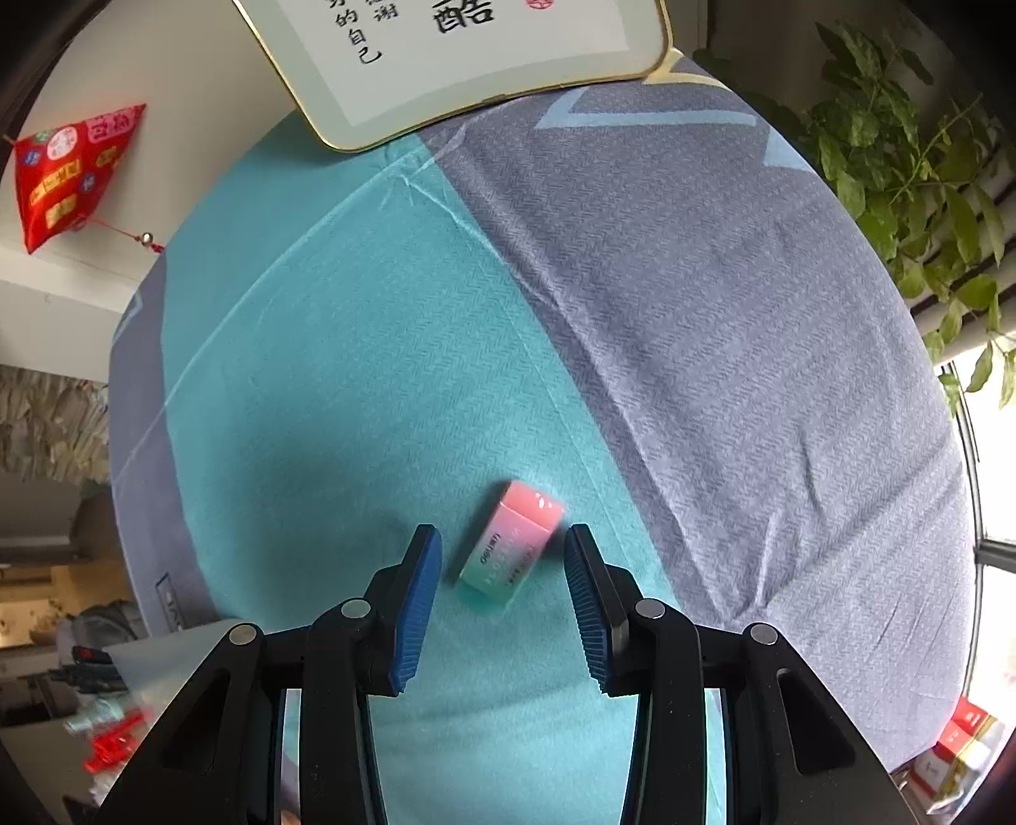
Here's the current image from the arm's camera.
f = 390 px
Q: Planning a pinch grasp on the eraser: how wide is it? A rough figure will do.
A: About 2 centimetres.
